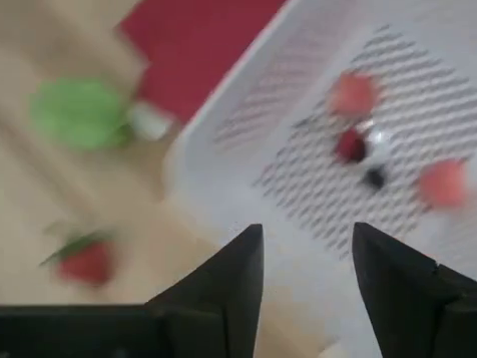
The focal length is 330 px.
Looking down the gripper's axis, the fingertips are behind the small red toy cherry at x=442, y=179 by 10 cm.
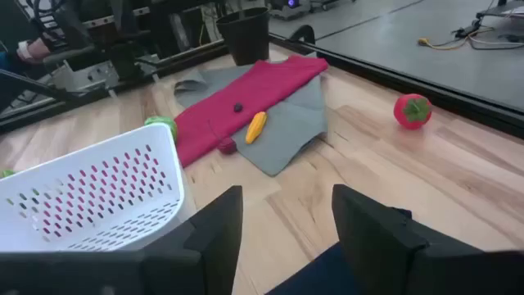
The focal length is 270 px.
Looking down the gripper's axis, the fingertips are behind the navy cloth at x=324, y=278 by 5 cm.
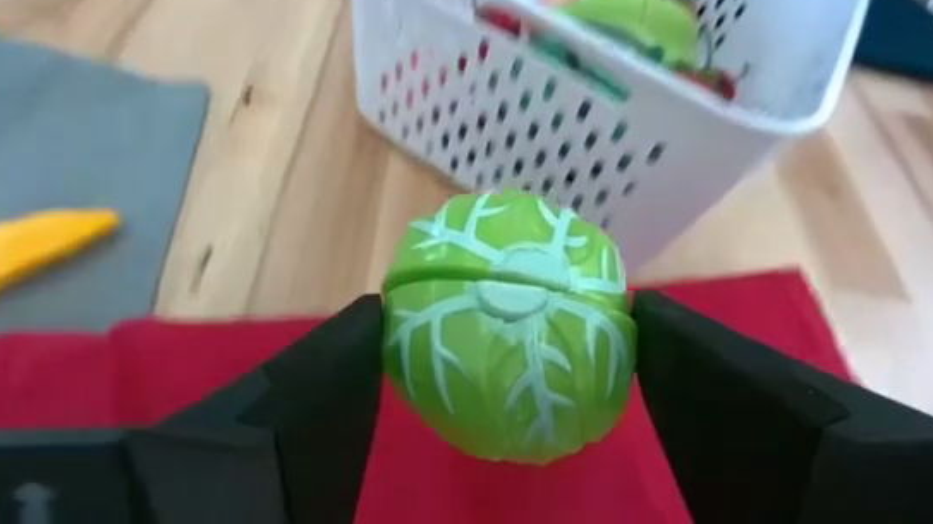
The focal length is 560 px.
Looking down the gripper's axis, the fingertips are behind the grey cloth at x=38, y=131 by 8 cm.
